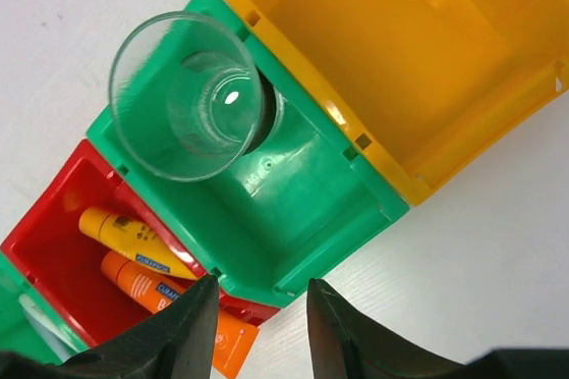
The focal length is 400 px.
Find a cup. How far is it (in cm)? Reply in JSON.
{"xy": [186, 95], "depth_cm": 26.8}
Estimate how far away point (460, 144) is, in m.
0.236
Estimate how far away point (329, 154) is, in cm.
29.9
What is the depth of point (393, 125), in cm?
28.2
